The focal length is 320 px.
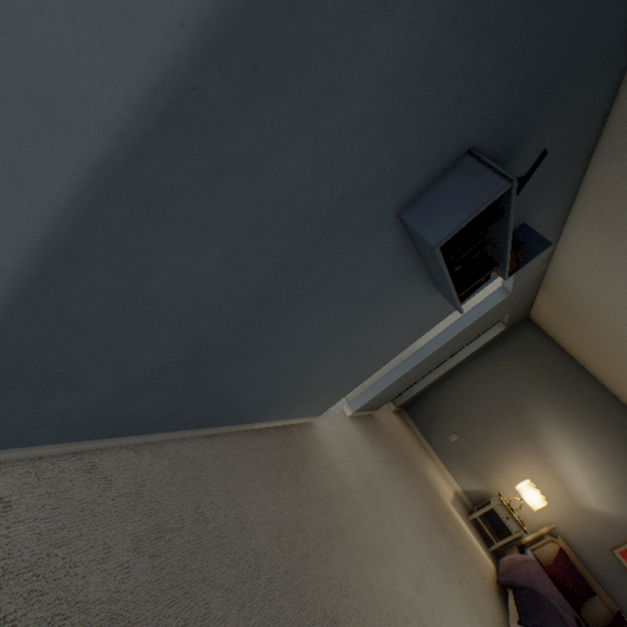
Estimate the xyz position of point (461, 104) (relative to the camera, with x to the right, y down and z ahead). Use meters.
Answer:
(0.43, -0.60, 0.92)

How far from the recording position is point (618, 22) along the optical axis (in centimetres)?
99

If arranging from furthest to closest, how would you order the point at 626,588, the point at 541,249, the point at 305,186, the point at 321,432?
the point at 626,588
the point at 321,432
the point at 541,249
the point at 305,186

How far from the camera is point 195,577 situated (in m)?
1.28

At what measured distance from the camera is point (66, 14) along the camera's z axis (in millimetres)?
430

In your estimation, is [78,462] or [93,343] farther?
[78,462]

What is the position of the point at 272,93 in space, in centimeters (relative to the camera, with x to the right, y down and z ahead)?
(-8, -44, 64)

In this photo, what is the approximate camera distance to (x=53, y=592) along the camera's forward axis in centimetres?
96

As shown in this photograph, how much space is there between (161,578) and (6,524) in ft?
1.82

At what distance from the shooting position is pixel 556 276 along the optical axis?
3.02 m

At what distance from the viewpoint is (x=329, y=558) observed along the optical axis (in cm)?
191

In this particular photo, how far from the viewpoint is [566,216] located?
7.12ft

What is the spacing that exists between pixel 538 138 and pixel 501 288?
215 cm

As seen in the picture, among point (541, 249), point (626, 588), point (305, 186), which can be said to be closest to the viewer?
point (305, 186)

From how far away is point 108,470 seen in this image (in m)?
1.30

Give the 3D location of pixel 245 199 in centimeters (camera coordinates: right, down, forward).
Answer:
(-17, -28, 79)

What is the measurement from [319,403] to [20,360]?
203 cm

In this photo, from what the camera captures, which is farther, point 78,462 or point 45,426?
point 78,462

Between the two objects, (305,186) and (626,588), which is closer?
(305,186)

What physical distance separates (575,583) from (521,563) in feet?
2.29

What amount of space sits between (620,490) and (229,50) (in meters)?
5.90

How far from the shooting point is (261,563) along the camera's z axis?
1.55 meters

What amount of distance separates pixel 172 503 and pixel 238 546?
15.5 inches
